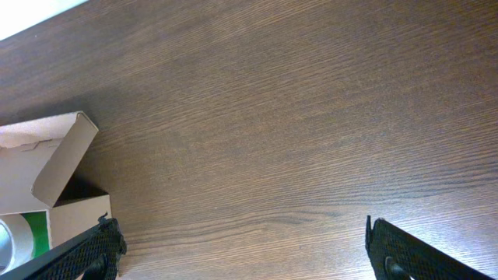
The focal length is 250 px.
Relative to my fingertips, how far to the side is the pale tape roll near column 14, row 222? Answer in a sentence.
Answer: To line the gripper up with the pale tape roll near column 14, row 222, it needs to move 33 cm left.
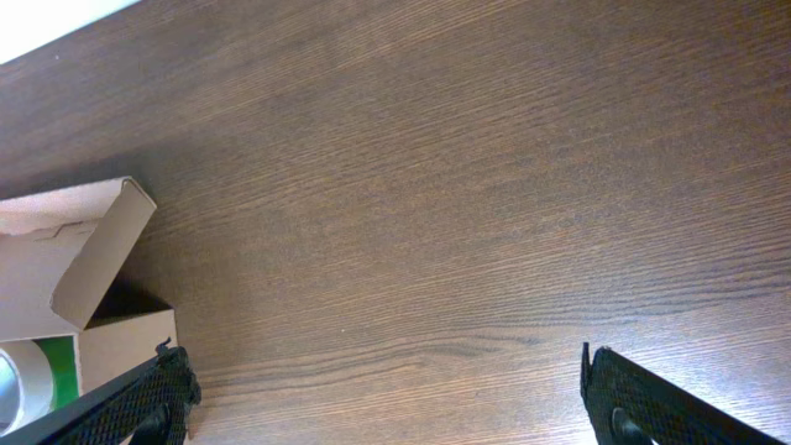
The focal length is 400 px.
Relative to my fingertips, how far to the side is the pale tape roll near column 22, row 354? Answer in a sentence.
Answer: To line the gripper up with the pale tape roll near column 22, row 354, it needs to move 33 cm left.
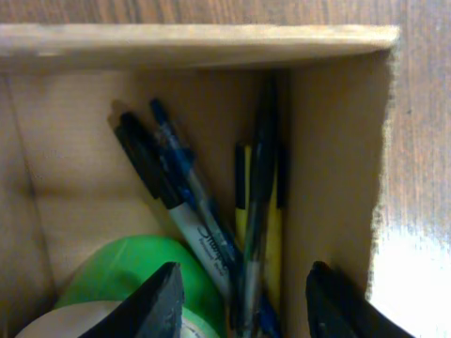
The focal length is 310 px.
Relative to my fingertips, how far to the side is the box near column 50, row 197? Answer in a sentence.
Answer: To line the gripper up with the box near column 50, row 197, it needs to move 10 cm left.
